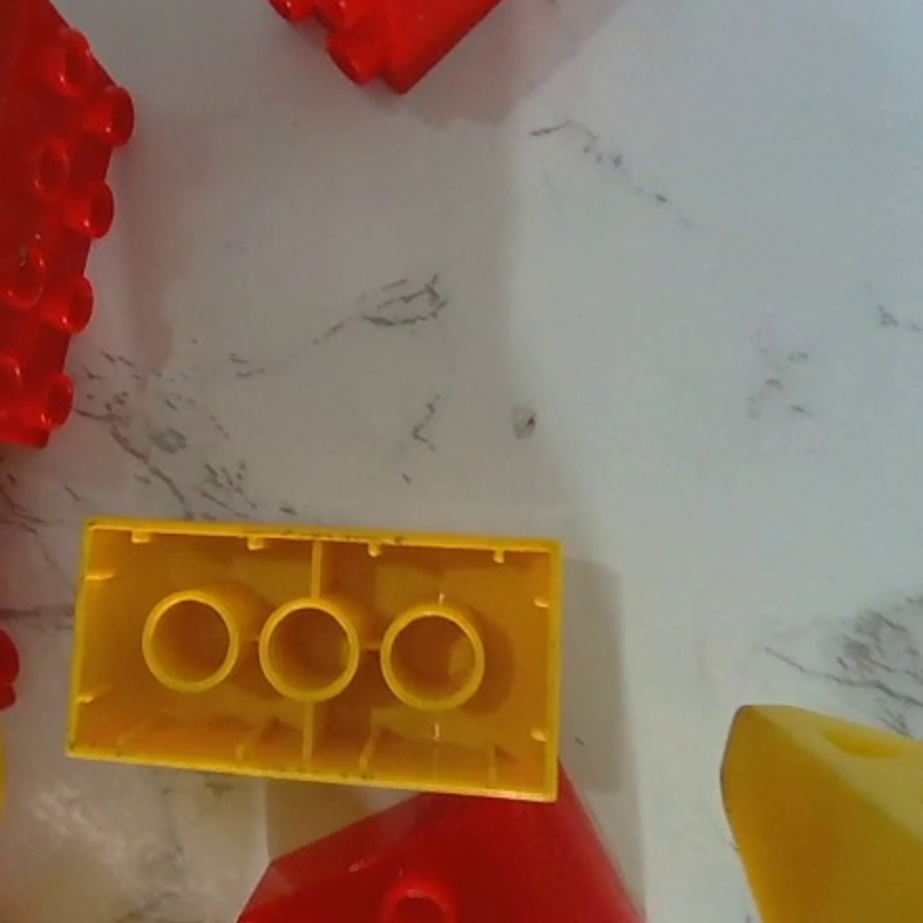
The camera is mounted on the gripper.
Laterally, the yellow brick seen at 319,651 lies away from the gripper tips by 0.6 cm to the left.
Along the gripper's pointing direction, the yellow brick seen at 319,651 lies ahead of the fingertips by 1.8 cm.
